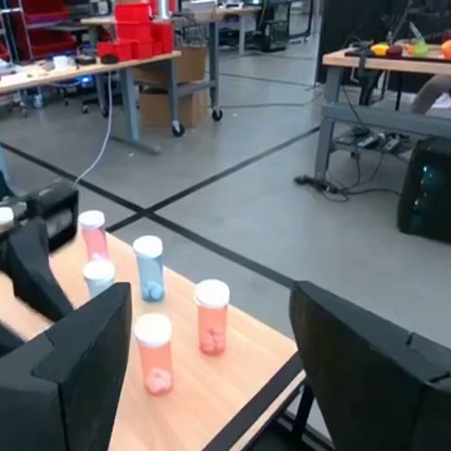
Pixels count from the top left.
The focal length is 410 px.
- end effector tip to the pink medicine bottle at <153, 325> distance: 18.1 cm
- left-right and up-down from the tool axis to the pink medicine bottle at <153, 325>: left 2.3 cm, then down 10.7 cm
